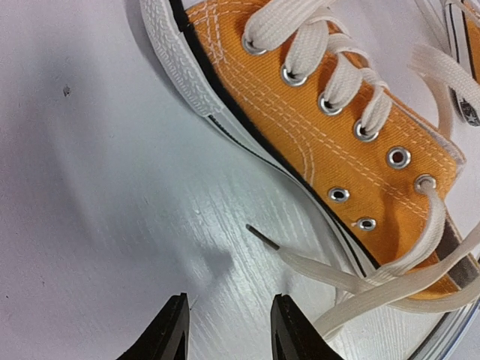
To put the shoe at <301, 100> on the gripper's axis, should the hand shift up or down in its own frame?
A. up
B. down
A.
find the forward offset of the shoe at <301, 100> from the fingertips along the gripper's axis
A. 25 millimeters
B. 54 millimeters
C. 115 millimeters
A.
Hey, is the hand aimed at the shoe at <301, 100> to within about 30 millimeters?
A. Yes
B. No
B.
